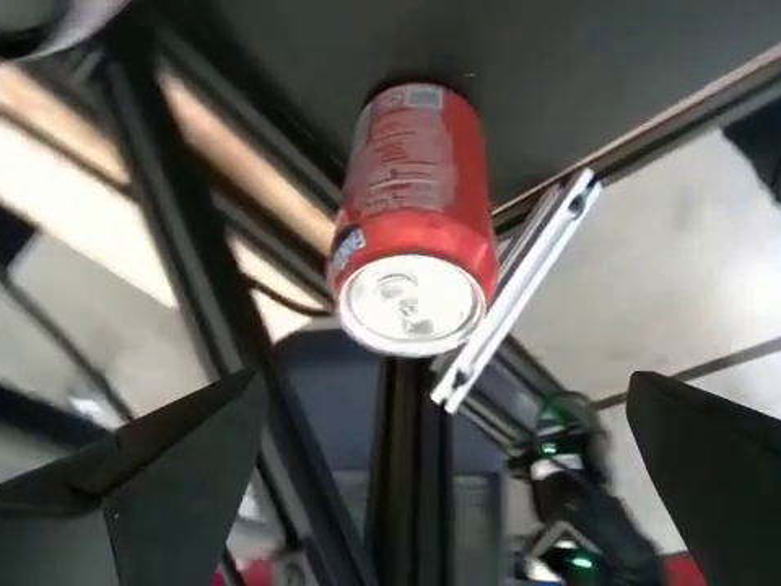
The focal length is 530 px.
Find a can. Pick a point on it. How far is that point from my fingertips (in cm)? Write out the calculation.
Where the fingertips would meet: pixel (446, 390), depth: about 11.0 cm
Can: pixel (412, 266), depth: about 19.0 cm
Forward = object depth - fingertip depth = 19.0 - 11.0 = 8.0 cm
Right of the fingertips: about -0.5 cm
Down from the fingertips: about -3.0 cm
Straight-line distance = sqrt(forward^2 + right^2 + down^2) = sqrt(8.0^2 + (-0.5)^2 + (-3.0)^2) = 8.6 cm
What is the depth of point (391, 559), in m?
0.210
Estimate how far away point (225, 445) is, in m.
0.086
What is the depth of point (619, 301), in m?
1.649
